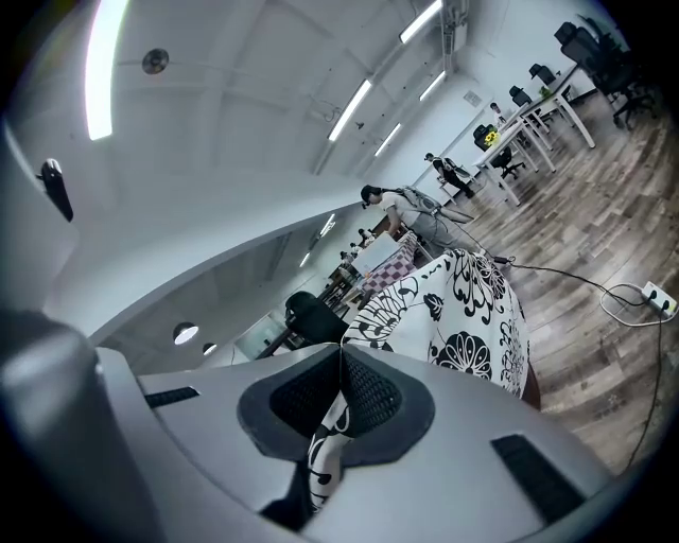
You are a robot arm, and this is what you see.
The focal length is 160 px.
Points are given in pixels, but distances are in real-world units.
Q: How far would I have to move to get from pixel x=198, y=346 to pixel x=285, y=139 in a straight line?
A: about 651 centimetres
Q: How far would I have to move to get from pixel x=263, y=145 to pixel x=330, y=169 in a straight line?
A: about 235 centimetres
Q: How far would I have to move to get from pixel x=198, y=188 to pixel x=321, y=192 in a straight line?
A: about 272 centimetres
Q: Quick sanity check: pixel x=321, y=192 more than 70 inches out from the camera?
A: yep
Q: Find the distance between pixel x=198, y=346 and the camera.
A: about 400 centimetres
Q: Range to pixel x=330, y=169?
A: about 445 centimetres
